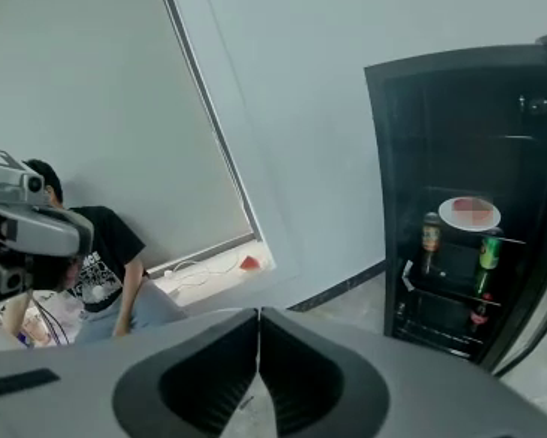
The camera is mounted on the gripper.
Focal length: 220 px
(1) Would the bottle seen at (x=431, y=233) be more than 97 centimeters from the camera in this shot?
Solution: no
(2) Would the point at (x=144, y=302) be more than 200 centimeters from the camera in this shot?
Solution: no
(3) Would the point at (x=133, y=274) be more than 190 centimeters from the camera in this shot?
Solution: no
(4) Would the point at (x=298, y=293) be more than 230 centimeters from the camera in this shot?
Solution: no
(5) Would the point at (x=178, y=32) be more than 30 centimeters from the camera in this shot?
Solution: yes
